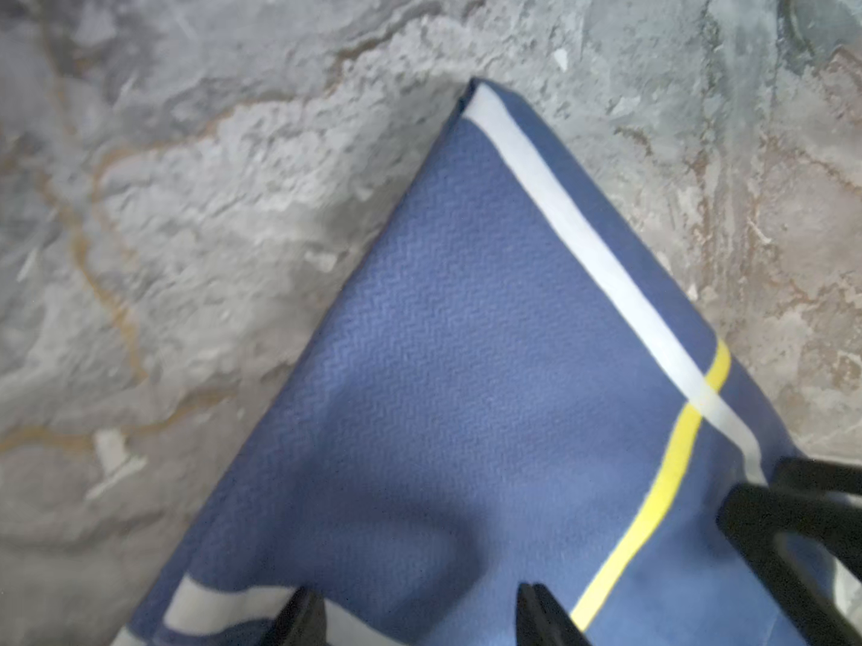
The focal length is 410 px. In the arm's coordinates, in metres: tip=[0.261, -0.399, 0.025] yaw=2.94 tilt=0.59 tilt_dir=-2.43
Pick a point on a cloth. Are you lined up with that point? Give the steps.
Cloth: at (516, 423)
Going straight down, the gripper lands at: (413, 584)
Gap right in the picture ≈ 0.027 m
Gap up in the picture ≈ 0.036 m
Picture right, in the arm's axes = (cos(yaw), sin(yaw)) = (cos(2.94), sin(2.94)) = (-0.980, 0.200)
Picture up, in the arm's axes = (-sin(yaw), cos(yaw)) = (-0.200, -0.980)
Move = gap right × picture right + gap up × picture up = 0.027 × (-0.980, 0.200) + 0.036 × (-0.200, -0.980) = (-0.034, -0.030) m
Target = tip + move = (0.261, -0.399) + (-0.034, -0.030) = (0.227, -0.429) m
Distance to move = √((-0.034)² + (-0.030)²) = 0.045 m
Lined up (within 0.02 m)? 0.045 ≥ 0.02, so no
